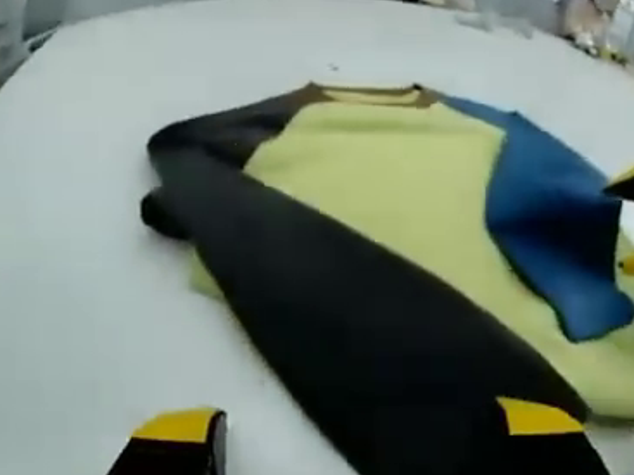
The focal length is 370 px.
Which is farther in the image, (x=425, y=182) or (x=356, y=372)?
(x=425, y=182)

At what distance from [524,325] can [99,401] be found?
21.0 centimetres

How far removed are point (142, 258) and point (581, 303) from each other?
0.826 ft

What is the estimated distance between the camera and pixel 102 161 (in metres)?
0.245

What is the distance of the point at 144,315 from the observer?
16.2cm

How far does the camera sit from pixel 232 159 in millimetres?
231

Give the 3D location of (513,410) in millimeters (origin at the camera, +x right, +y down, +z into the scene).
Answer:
(59, 53, 91)

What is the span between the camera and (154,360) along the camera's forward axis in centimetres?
14.6

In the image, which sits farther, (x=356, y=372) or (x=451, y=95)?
(x=451, y=95)

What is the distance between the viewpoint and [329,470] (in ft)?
0.395

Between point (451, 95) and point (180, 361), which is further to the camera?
point (451, 95)

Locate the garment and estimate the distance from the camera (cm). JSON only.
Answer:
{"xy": [399, 199], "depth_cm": 22.9}

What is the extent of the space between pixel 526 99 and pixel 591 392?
433mm

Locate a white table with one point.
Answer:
(2, 277)

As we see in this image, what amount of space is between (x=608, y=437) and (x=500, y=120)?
12.85 inches

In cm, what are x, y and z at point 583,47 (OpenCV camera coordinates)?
(105.9, -79.2, 105.4)

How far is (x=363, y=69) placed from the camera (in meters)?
0.408

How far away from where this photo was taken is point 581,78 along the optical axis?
2.110 ft

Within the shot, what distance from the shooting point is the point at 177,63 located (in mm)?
396
